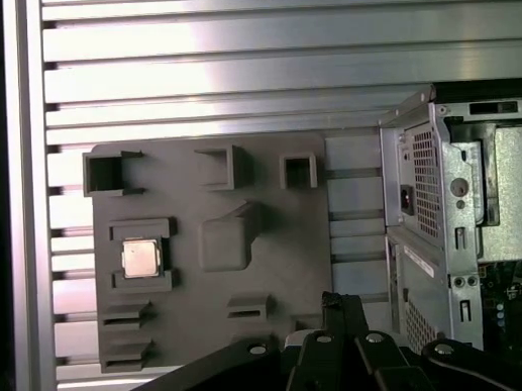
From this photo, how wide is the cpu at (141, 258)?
3.5 centimeters
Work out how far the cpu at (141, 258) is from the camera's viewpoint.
35.6 centimeters
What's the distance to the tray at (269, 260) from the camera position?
37.2 centimeters
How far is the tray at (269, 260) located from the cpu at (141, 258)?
11.4 centimeters
